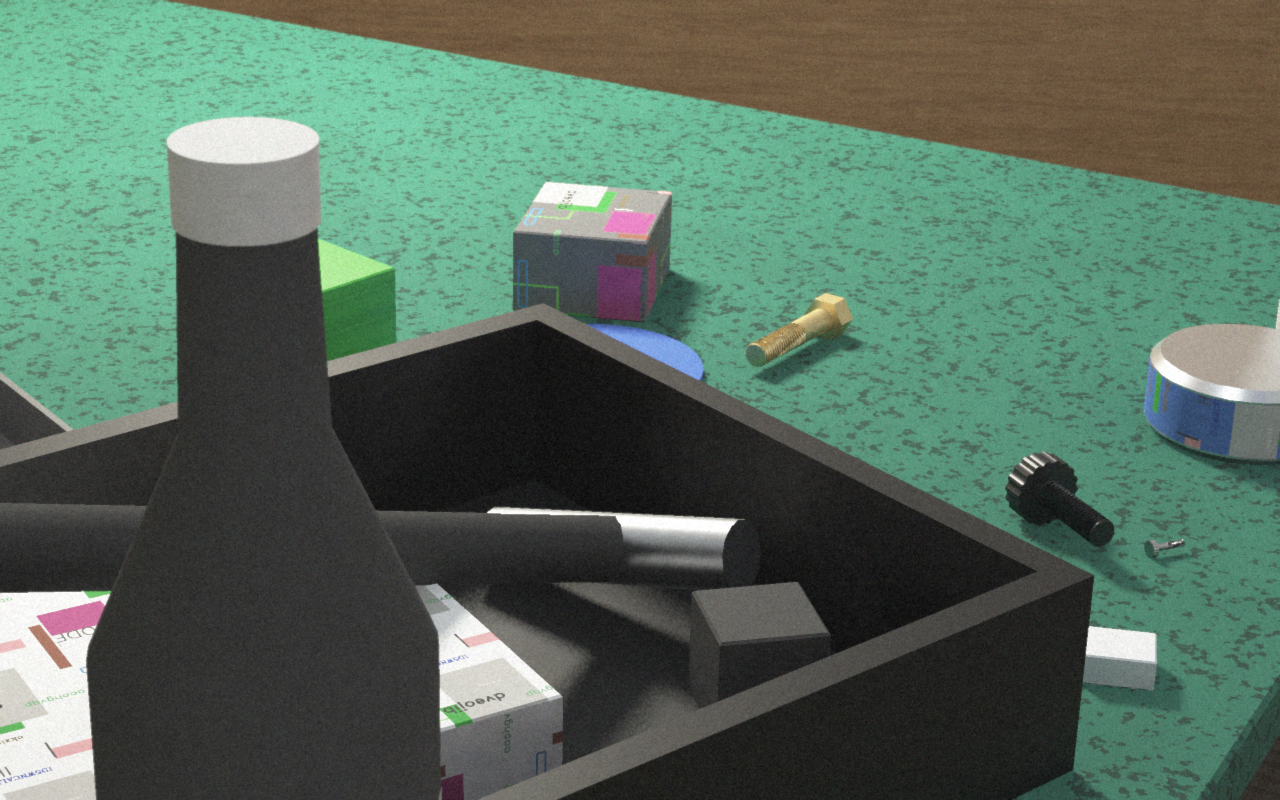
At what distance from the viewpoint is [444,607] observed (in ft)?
2.707

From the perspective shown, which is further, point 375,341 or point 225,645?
point 375,341

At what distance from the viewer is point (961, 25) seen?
3422 mm

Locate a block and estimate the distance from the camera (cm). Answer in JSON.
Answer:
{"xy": [1120, 658], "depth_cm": 90.3}

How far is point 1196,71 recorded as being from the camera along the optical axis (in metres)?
3.439

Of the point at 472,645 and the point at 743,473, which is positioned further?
the point at 743,473

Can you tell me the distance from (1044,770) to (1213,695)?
0.309 ft

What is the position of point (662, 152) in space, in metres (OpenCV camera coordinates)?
(0.013, -0.144, 1.463)

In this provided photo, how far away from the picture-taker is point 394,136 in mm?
1479

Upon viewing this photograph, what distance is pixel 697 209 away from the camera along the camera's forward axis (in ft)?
4.504

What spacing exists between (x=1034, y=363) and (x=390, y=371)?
35.0 centimetres

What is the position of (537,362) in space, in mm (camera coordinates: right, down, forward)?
(-42, -15, 1026)

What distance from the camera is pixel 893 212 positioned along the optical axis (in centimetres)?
137.6

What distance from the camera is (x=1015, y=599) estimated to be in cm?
80.8

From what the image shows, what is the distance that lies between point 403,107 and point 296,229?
1.049 metres

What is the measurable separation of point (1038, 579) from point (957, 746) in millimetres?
61

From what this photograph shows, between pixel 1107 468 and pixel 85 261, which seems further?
pixel 85 261

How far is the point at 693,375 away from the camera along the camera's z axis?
1151mm
